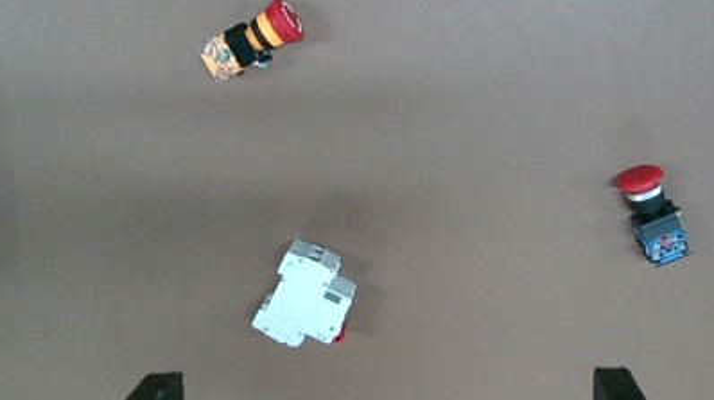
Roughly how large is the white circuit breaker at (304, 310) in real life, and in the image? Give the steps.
True span ≈ 8.4 cm
Opposite edges: (288, 346), (331, 253)
Span in pixels = √((331 − 288)² + (346 − 253)²) = 102 px
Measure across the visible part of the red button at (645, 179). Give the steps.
True span ≈ 3.5 cm
Opposite edges: (618, 179), (662, 179)
Span in pixels = 662 − 618 = 44 px
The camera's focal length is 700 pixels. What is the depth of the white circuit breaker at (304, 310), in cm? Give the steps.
Distance from the camera = focal length × true span ÷ span in pixels = 700 × 8.4 ÷ 102 = 57.6 cm
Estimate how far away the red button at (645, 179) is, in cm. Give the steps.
Distance from the camera = focal length × true span ÷ span in pixels = 700 × 3.5 ÷ 44 = 55.7 cm
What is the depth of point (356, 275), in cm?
59.9
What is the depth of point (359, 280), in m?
0.600
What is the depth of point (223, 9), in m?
0.565
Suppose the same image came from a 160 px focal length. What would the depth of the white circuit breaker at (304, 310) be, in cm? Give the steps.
Distance from the camera = focal length × true span ÷ span in pixels = 160 × 8.4 ÷ 102 = 13.2 cm
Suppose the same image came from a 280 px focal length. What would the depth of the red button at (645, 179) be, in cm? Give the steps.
Distance from the camera = focal length × true span ÷ span in pixels = 280 × 3.5 ÷ 44 = 22.3 cm
